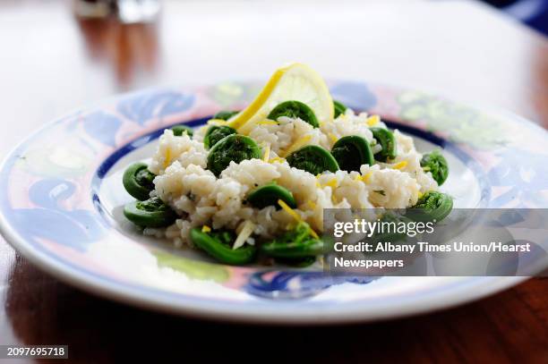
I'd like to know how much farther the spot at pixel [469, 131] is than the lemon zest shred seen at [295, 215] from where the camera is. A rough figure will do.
11 cm
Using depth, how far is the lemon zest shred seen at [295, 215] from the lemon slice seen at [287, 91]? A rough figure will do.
9 cm
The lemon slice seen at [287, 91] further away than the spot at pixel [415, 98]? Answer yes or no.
no
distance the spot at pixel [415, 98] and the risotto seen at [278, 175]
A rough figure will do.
17 cm
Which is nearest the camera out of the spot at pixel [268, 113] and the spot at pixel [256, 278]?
the spot at pixel [256, 278]
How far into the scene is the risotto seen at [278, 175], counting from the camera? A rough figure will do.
45 cm
